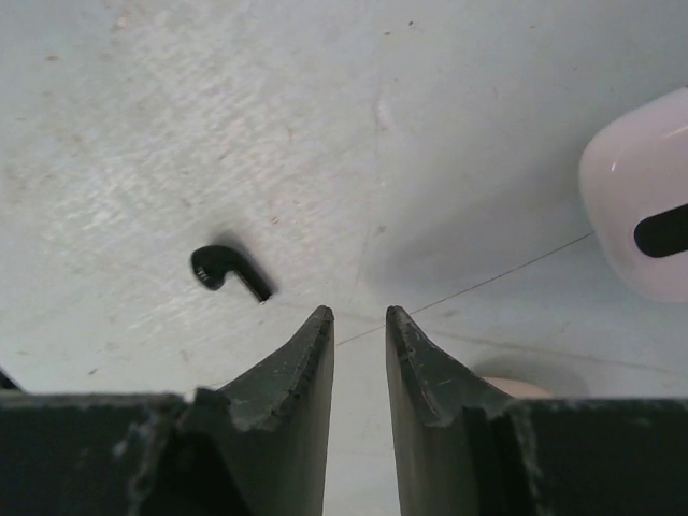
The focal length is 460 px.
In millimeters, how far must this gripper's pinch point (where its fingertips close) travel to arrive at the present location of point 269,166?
56

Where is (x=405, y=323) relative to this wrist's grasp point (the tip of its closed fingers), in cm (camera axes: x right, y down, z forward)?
(1.2, -0.1, -2.7)

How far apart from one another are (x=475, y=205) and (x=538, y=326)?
0.049 m

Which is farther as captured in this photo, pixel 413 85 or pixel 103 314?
pixel 103 314

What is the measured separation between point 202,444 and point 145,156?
0.139 meters

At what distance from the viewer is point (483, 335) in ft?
0.532

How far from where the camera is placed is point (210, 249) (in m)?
0.171

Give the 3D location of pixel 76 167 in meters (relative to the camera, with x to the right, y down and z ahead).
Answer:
(-0.097, -0.033, 0.170)

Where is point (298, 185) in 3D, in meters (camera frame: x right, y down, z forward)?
(-0.015, -0.024, 0.151)

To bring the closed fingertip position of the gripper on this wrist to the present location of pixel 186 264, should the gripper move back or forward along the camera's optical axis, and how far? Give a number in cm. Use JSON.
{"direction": "forward", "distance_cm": 3.0}

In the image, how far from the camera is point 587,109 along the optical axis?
11.9 centimetres

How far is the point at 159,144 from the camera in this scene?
0.513 ft

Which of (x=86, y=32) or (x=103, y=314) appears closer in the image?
(x=86, y=32)

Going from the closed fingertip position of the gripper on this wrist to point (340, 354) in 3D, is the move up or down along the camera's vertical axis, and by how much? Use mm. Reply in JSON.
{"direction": "down", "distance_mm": 20}

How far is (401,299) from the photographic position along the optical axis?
0.535 feet

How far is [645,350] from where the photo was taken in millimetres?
149

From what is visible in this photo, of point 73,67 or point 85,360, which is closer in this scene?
point 73,67

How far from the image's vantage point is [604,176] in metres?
0.110

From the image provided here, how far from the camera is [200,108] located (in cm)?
14.6

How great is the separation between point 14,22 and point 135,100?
43 millimetres

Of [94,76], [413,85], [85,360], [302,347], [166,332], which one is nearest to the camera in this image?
[302,347]

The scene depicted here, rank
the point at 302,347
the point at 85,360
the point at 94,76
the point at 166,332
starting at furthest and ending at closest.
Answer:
the point at 85,360 → the point at 166,332 → the point at 94,76 → the point at 302,347

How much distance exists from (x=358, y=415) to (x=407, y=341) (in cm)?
10.2

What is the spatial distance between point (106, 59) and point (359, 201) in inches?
3.56

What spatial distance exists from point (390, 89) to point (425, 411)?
3.61 inches

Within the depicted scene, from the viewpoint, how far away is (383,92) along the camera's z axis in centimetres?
13.0

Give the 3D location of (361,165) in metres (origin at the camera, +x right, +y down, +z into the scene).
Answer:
(0.006, -0.029, 0.142)
